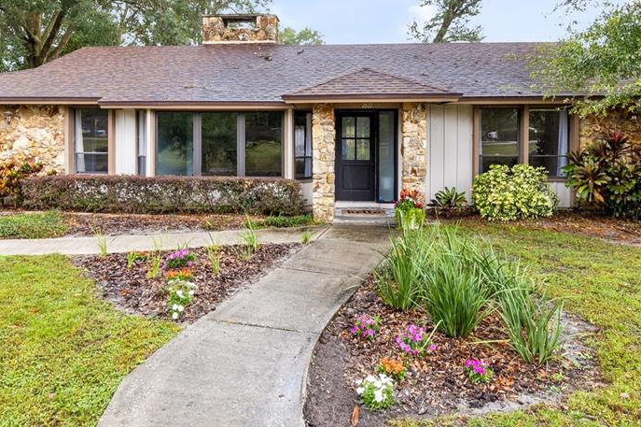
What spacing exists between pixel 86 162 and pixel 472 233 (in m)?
8.76

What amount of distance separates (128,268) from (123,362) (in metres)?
2.46

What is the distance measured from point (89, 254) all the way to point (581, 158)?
9.45 m

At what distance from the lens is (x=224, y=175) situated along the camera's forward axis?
10029mm

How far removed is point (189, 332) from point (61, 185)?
284 inches

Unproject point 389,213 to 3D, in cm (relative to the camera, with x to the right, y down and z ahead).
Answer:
(146, -2, 939)

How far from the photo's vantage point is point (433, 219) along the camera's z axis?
9346 millimetres

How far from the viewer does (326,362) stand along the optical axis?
10.9 ft

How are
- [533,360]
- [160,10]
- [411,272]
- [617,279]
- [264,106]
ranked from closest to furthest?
[533,360]
[411,272]
[617,279]
[264,106]
[160,10]

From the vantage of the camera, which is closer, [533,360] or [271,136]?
[533,360]

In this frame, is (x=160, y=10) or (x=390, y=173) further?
(x=160, y=10)

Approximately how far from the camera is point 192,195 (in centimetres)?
913

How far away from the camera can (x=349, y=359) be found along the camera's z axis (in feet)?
11.3

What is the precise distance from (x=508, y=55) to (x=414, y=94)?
135 inches

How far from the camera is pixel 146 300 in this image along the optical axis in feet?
14.3

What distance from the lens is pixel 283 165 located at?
9968 mm

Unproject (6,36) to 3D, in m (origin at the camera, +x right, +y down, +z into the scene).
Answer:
(-11.68, -6.58, 15.66)

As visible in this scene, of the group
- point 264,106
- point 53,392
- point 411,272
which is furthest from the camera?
point 264,106

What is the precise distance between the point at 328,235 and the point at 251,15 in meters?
8.96

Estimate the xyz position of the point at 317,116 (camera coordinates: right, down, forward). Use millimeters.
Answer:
(-63, -1933, 8565)

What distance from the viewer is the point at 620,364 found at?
342cm

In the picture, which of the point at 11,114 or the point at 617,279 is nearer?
the point at 617,279

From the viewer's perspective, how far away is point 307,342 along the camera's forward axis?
11.4 ft
